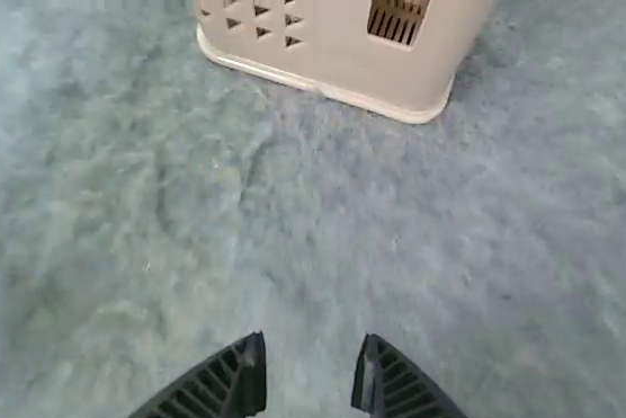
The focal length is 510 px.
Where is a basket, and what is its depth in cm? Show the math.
Pixel: (329, 56)
Opposite edges: (212, 61), (461, 61)
Span in pixels = 461 - 212 = 249 px
Physical span ≈ 12.9 cm
Distance = focal length · physical span / span in pixels = 510 · 12.9 / 249 = 26.4 cm
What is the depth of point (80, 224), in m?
0.260
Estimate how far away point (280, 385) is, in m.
0.241
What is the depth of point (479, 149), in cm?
26.7
